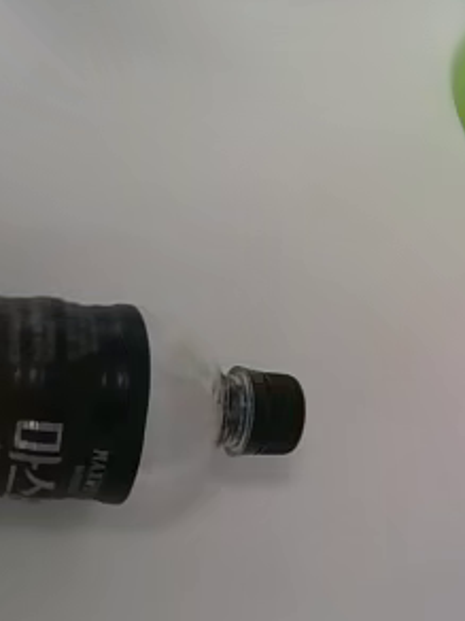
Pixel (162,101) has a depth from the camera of 395 mm.
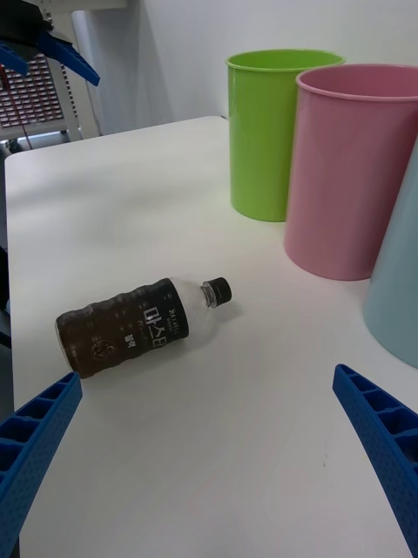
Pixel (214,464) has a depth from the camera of 288 mm.
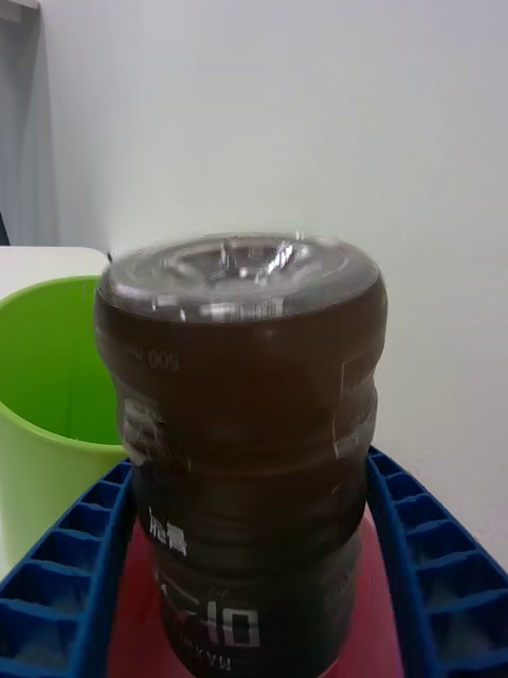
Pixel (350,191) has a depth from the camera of 333 mm.
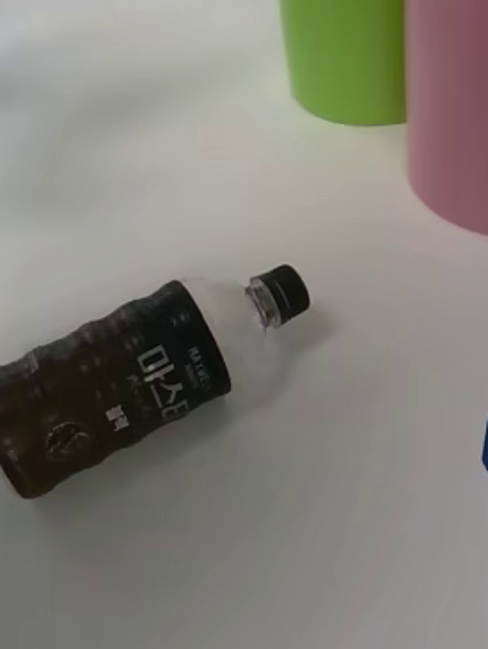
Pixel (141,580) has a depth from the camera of 344 mm.
